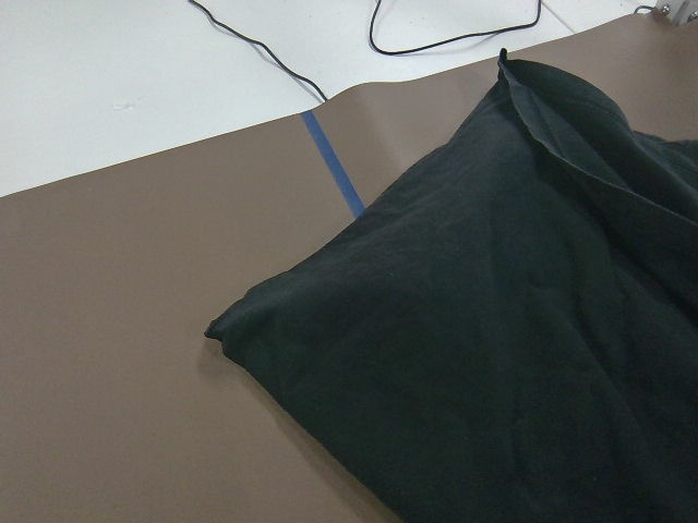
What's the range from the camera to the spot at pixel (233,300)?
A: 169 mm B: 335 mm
B: 335 mm
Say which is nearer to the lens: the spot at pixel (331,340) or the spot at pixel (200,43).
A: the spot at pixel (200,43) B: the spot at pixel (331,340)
B: the spot at pixel (331,340)
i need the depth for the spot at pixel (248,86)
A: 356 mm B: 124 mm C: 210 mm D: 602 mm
D: 602 mm
